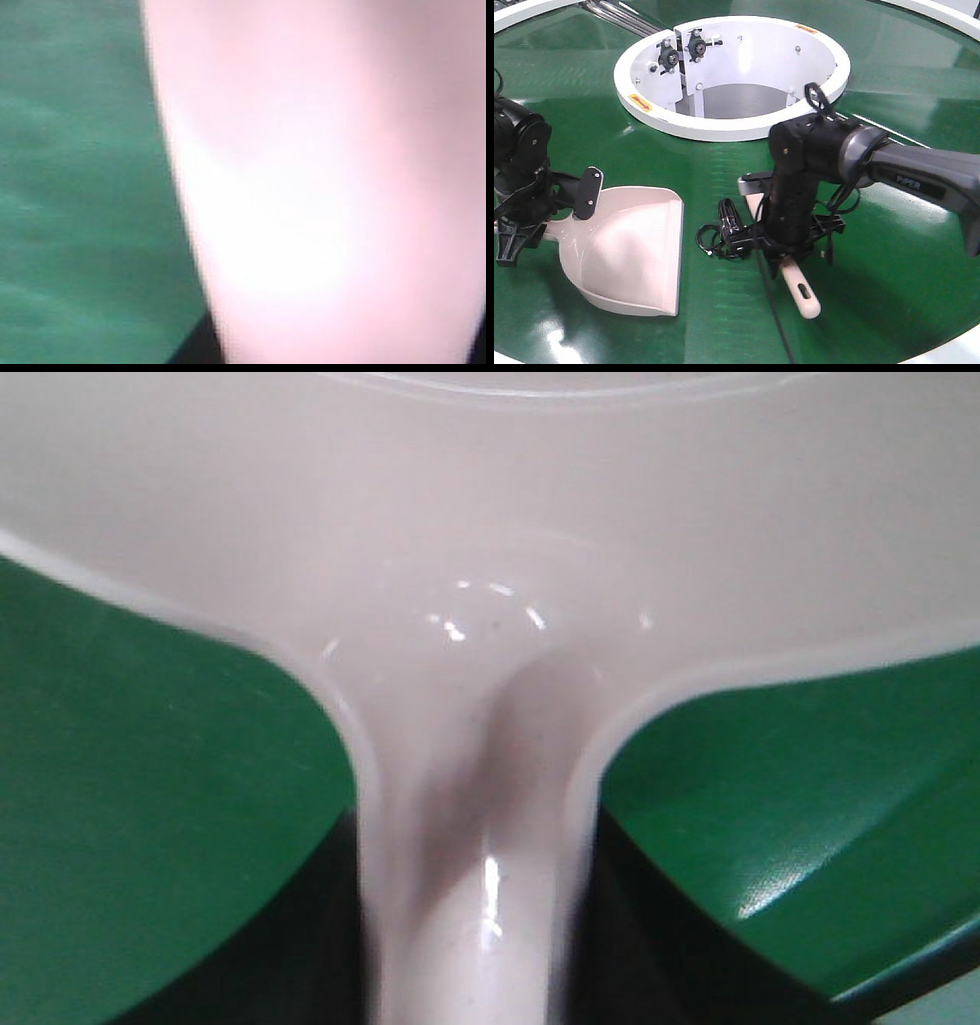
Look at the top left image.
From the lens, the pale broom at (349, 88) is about 0.07 metres away.
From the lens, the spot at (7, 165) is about 0.16 metres away.
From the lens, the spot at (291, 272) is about 0.08 metres away.
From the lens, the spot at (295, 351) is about 0.08 metres away.
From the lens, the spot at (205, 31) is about 0.08 metres away.
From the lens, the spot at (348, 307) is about 0.08 metres away.
